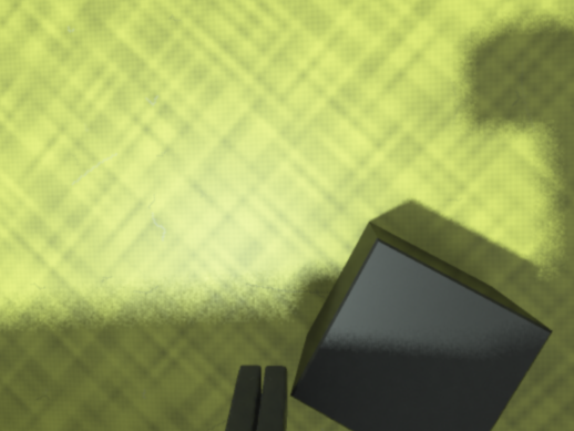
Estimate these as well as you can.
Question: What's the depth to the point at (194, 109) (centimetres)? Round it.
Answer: 17

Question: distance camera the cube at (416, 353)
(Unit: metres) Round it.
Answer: 0.12

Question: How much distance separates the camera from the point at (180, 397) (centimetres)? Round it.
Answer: 18

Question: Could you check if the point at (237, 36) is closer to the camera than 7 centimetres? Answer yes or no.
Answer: No.

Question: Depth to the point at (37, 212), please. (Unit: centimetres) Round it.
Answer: 19

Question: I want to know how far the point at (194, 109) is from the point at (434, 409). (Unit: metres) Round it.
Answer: 0.13

